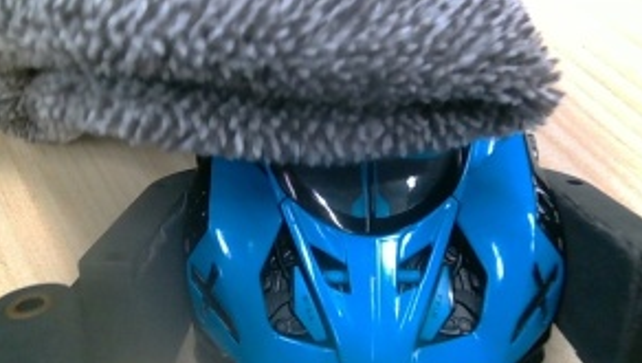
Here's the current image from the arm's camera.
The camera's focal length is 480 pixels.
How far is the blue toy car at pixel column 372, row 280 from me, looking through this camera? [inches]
roughly 2.9 inches
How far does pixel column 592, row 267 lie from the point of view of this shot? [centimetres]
roughly 7.1 centimetres
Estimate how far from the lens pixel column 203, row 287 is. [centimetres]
roughly 7.3 centimetres
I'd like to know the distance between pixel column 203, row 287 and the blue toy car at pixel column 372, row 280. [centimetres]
roughly 2.6 centimetres
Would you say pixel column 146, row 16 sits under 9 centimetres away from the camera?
yes
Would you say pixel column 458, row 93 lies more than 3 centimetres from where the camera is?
yes
